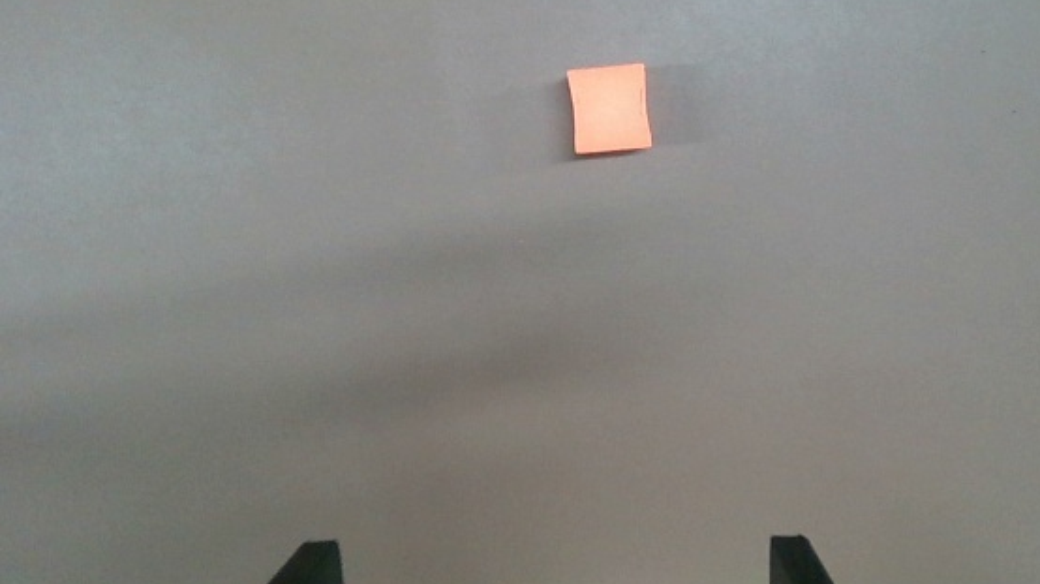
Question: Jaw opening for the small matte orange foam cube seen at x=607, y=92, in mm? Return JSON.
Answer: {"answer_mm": 56}

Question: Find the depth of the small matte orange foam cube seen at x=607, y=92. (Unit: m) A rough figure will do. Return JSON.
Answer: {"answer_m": 0.59}

